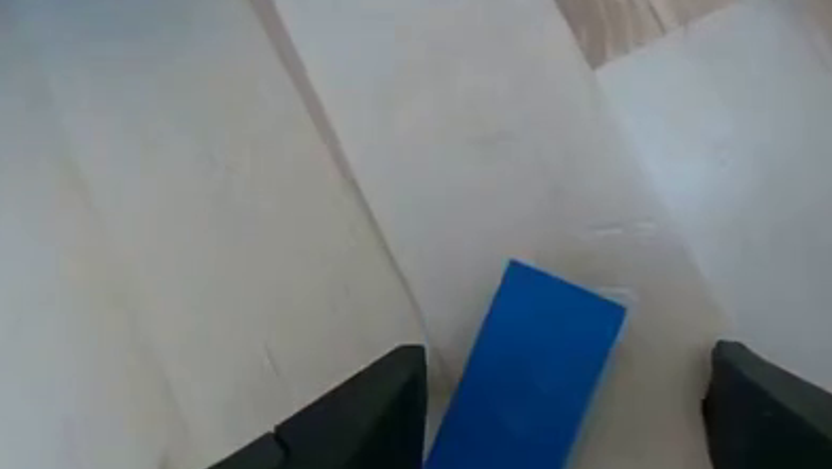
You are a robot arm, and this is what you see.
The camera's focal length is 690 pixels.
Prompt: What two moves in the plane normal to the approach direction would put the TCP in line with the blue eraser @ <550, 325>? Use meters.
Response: left: 0.004m and up: 0.010m

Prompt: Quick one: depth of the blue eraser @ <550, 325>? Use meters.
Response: 0.103m

